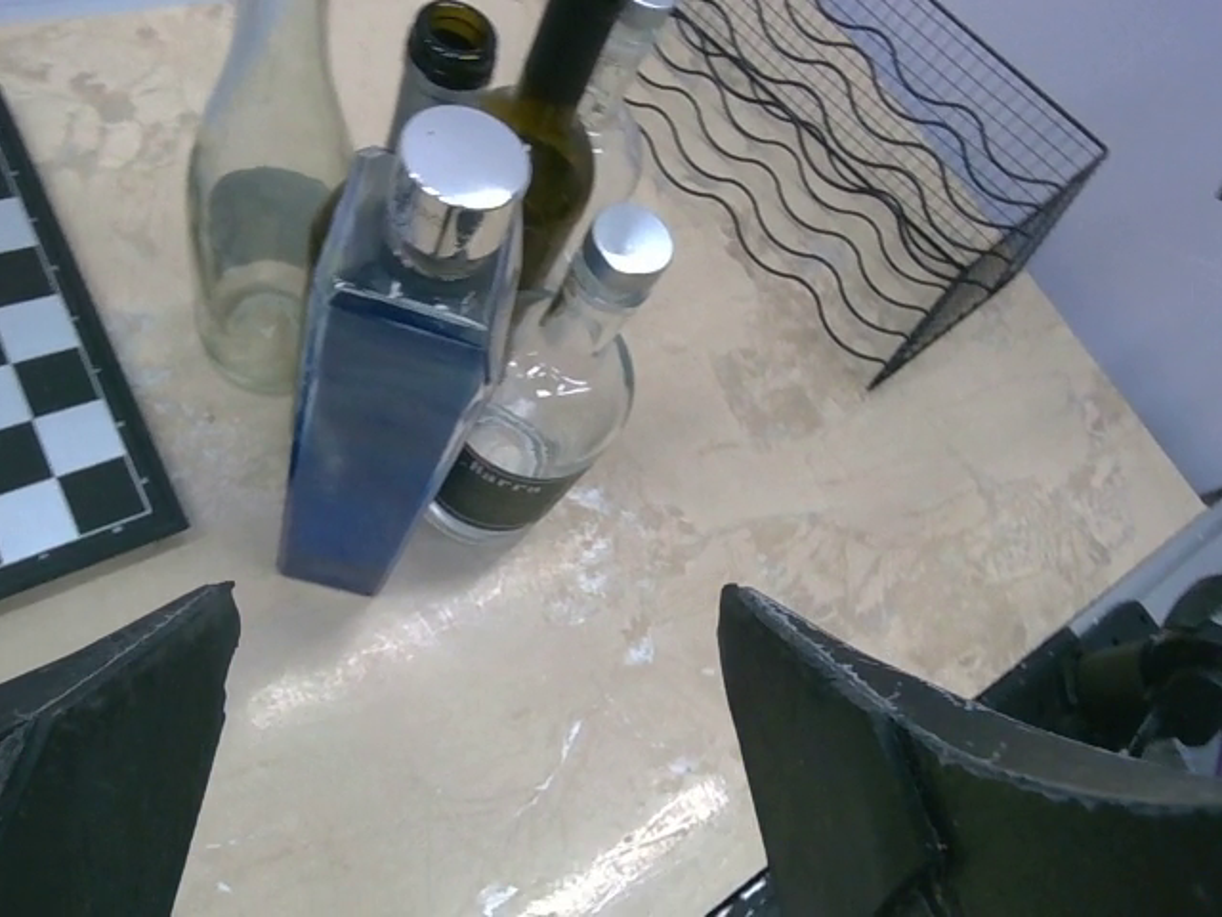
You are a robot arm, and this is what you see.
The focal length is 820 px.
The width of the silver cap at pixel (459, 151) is 32 mm.
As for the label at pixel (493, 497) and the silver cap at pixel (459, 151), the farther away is the label.
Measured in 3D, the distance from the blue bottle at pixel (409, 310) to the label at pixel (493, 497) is 209 mm.
